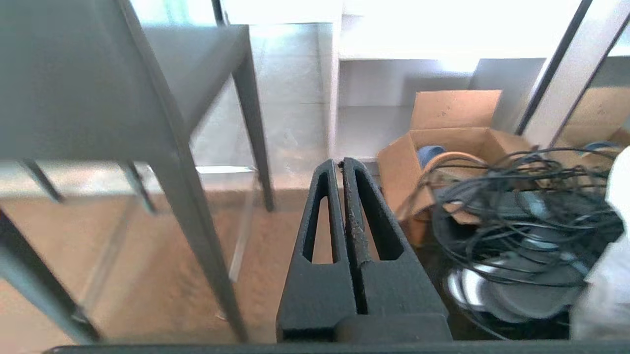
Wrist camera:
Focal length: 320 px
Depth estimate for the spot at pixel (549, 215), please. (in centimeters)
Around 56.3 cm.

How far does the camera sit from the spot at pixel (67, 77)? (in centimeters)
29.4 cm, roughly.

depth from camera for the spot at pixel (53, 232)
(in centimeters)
It's roughly 98.8 cm from the lens.

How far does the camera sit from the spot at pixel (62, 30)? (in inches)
The spot at pixel (62, 30) sits about 10.5 in away.

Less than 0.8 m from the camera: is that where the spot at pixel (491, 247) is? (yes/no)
yes

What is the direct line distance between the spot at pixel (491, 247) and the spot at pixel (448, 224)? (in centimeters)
roughly 10.2 cm

